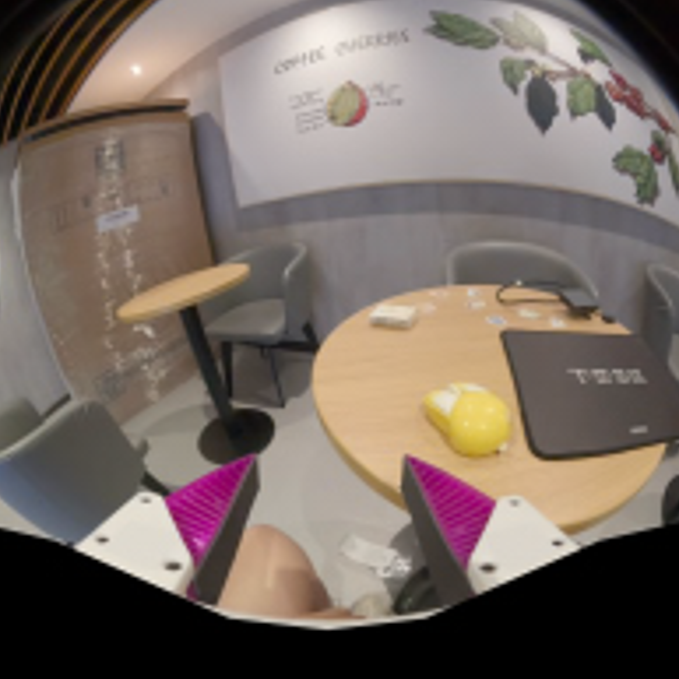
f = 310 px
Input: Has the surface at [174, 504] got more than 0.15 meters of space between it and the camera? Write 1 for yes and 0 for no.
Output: 0
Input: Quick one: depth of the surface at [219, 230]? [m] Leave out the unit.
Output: 1.93
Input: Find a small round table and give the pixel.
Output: [188, 293]
